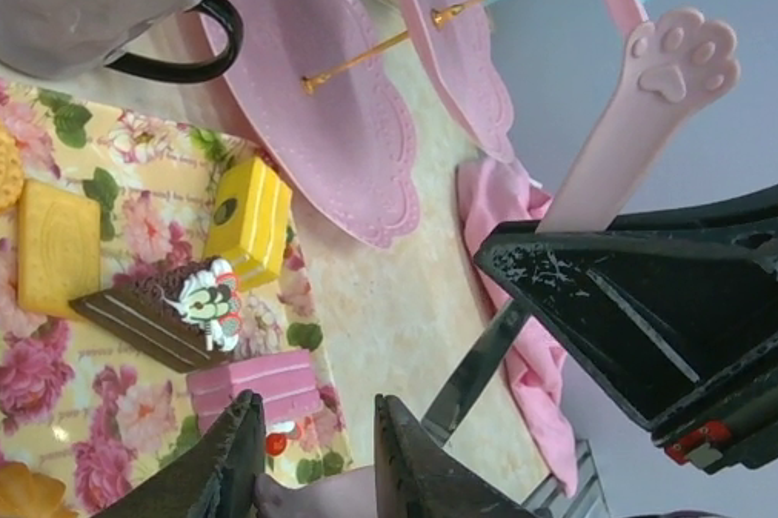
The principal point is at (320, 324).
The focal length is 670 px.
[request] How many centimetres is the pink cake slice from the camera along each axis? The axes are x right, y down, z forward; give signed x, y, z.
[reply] (-2.2, 2.4, 32.5)
